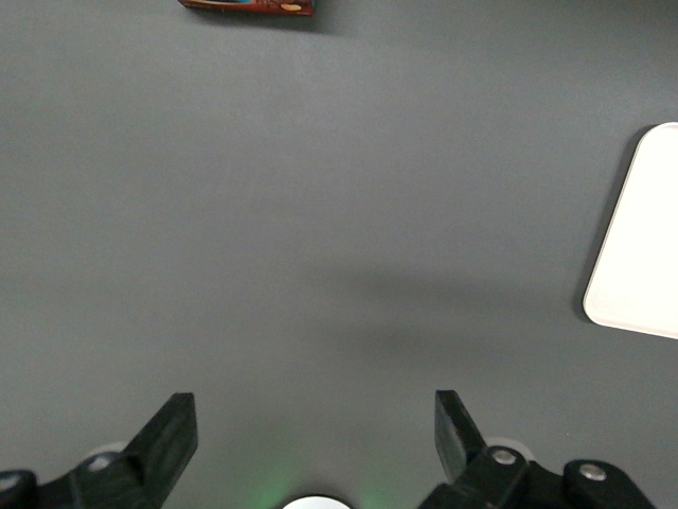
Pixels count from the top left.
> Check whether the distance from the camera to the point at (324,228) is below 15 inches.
No.
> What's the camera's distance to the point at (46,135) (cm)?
The depth is 50.2 centimeters.
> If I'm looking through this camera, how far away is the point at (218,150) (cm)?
I'd say 50.4 centimeters.
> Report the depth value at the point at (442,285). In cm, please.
The camera is 54.3 centimeters from the point at (442,285).
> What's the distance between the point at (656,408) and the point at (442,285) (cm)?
About 35.7 centimeters apart.
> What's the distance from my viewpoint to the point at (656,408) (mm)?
Roughly 576 millimeters.
